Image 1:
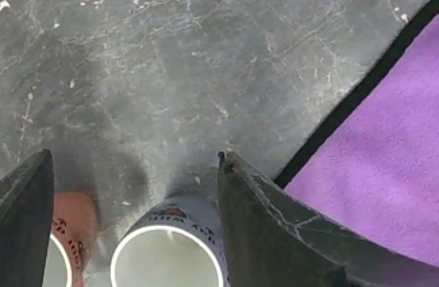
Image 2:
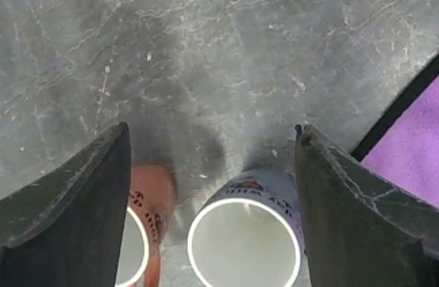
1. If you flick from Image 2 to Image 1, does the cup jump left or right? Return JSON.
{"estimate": "left"}
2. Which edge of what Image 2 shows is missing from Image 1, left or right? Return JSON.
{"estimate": "left"}
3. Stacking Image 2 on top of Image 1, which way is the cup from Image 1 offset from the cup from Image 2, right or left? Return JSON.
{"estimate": "left"}
